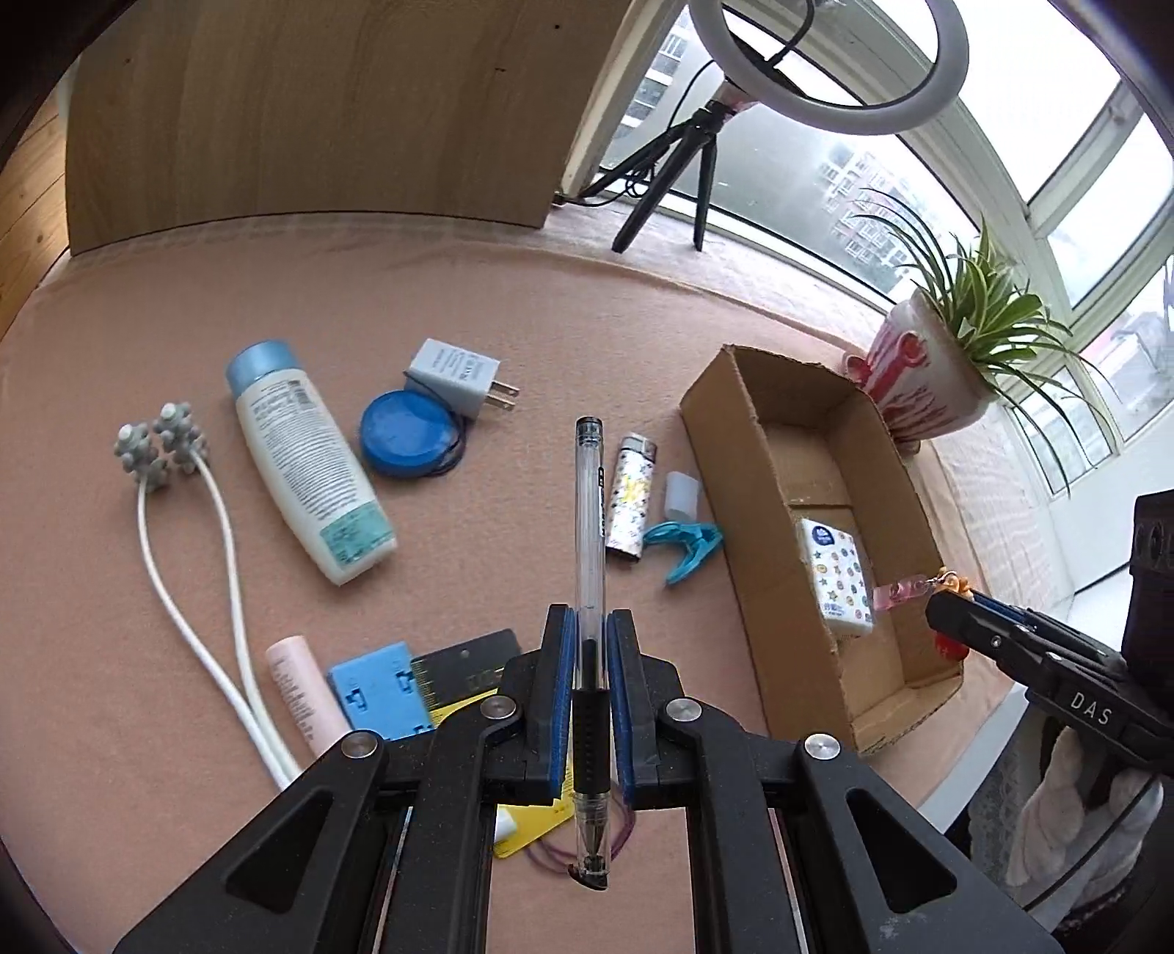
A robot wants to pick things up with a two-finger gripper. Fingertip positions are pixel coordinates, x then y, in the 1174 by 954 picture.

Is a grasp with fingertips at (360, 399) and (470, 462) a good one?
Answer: Yes

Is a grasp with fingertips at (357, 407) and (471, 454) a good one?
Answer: Yes

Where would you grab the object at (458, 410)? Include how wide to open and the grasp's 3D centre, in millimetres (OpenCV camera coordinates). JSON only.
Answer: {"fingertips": [[357, 408], [496, 415]], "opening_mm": 79, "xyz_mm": [-90, -49, 236]}

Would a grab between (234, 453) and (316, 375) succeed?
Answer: Yes

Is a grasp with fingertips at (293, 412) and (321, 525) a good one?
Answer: No

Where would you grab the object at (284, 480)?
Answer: [[245, 490], [356, 427]]

